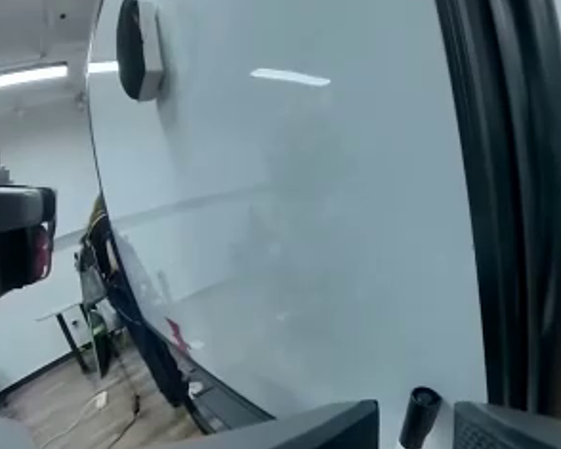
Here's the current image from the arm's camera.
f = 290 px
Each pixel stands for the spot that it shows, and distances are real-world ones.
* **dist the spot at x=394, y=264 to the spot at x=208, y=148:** 7.7 inches
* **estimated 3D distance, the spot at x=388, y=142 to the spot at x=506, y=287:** 3.2 inches
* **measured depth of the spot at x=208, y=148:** 10.4 inches
